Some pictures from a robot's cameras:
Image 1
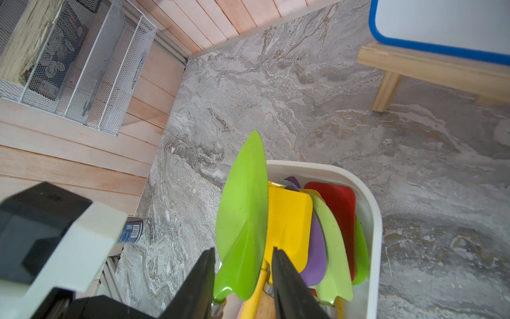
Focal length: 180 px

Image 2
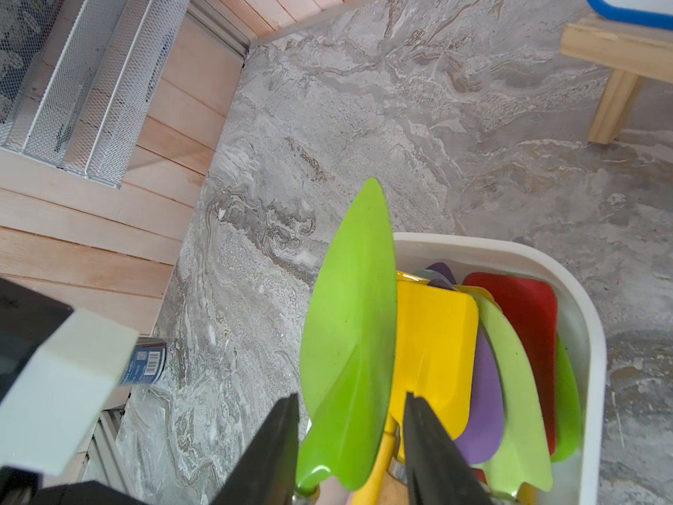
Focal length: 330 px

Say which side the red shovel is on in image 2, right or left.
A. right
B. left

A.

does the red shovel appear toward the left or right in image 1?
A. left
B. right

B.

